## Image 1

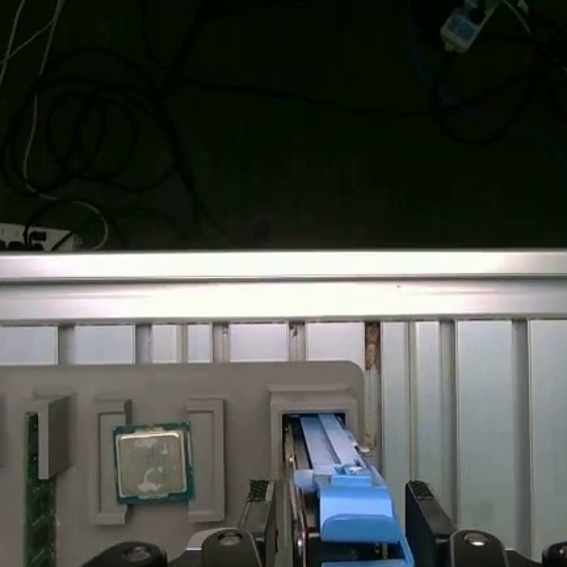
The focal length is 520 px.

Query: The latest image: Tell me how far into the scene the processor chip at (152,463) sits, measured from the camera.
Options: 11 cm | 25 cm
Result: 25 cm
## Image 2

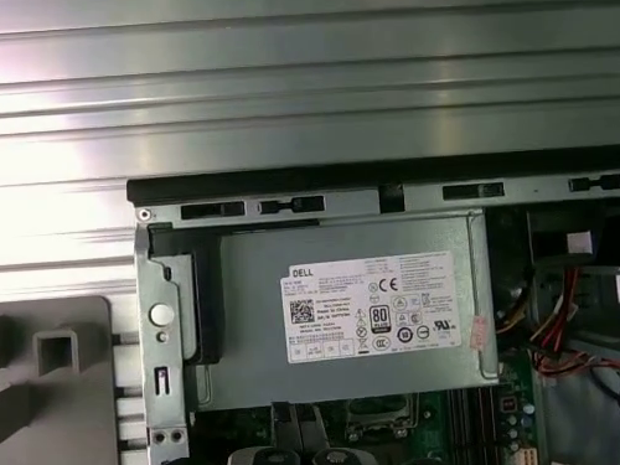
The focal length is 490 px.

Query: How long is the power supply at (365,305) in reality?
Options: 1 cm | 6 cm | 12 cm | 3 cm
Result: 12 cm
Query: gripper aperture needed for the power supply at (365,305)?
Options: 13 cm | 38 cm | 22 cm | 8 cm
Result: 8 cm
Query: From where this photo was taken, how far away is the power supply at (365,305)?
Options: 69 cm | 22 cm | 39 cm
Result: 22 cm
